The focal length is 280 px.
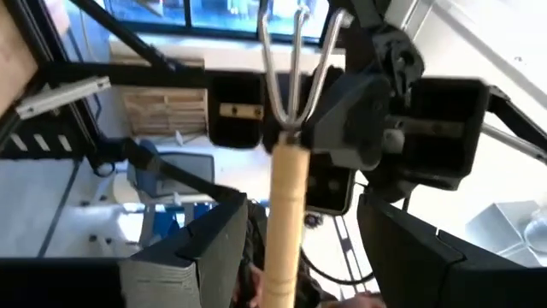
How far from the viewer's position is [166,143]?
352.6cm

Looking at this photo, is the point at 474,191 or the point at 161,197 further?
the point at 161,197

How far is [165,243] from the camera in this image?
0.065m

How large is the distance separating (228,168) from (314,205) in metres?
3.448

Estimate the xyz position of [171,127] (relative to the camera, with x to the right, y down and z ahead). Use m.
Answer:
(-1.418, -0.390, 3.738)

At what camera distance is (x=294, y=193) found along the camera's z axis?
124 mm

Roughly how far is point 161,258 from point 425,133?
0.186 meters

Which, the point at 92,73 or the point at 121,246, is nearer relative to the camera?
the point at 92,73

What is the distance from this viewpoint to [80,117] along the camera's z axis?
62.2cm

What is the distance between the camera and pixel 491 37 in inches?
83.97

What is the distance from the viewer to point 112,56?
3.055 metres

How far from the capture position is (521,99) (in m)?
1.913

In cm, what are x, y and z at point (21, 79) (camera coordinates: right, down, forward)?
(-43.1, -13.0, 46.5)

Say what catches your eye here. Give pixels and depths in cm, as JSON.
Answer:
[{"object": "hand rake", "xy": [286, 184], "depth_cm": 12.5}]

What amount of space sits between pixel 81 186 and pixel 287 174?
285.6cm

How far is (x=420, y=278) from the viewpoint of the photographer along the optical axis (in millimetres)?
67

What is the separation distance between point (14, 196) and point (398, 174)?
7.159 feet
